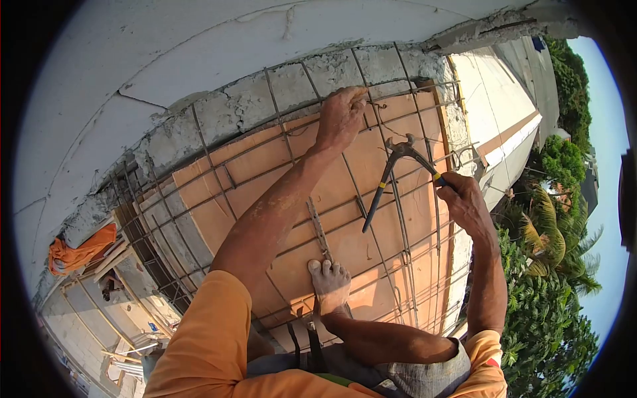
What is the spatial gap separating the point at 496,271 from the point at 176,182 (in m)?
0.616

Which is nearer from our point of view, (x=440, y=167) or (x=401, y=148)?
(x=401, y=148)

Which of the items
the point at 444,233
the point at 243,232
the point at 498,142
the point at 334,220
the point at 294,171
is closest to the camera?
the point at 243,232

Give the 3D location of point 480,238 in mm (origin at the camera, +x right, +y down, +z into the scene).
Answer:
(234, 59, 236)

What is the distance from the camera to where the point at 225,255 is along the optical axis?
235mm

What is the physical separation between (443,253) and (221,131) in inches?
29.38

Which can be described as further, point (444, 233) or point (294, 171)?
point (444, 233)

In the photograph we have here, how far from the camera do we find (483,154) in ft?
12.102

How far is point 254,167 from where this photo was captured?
38.1cm

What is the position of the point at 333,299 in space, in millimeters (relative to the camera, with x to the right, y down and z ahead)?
(21, 242, 450)

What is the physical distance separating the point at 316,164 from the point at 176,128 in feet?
1.011

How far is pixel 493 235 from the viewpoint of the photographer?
0.731 ft

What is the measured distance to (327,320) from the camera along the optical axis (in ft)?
1.432

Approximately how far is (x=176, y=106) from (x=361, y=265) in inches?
22.07

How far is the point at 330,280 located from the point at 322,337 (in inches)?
10.73

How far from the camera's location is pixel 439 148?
465 mm

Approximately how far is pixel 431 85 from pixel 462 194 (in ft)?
1.066

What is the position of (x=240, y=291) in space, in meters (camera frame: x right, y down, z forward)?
(-0.103, 0.112, 0.214)

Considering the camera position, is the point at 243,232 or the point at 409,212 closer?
the point at 243,232

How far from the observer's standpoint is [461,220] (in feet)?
0.830

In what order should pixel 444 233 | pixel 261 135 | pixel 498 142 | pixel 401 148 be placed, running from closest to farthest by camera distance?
pixel 401 148, pixel 261 135, pixel 444 233, pixel 498 142

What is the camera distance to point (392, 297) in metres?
0.576

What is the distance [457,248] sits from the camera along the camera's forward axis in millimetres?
572
